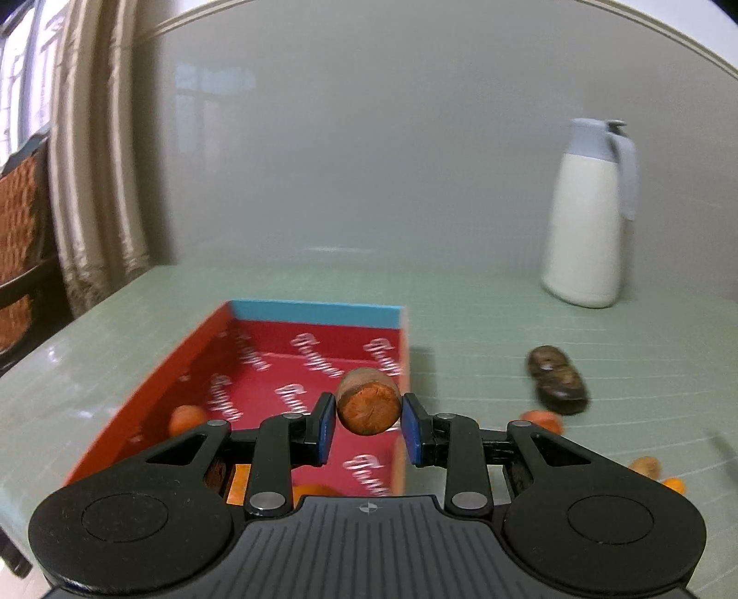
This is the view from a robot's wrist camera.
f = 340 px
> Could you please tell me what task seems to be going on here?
Sorting small items into a box
> How far from the red box seen at (152, 392) is the grey-blue lid seen at (590, 141)? Tell me briefly.
Just about 21.8 in.
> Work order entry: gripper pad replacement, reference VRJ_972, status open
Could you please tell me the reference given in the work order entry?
The reference given is VRJ_972.
> Which one is farther, camera-wise: the grey-blue lid seen at (590, 141) or the red box seen at (152, 392)? Tell me briefly.
The grey-blue lid is deeper.
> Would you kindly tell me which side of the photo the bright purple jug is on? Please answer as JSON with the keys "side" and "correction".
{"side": "right", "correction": "The jug is not bright purple; its body is white or cream."}
> How far does the camera sit from pixel (211, 377)? Tell me briefly.
The camera is 11.1 in from pixel (211, 377).
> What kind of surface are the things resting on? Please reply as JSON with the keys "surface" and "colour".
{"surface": "tabletop", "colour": "pale green"}
> How far is pixel (471, 79) from where the picture was taken? Tell me briefly.
I'd estimate 17.2 in.
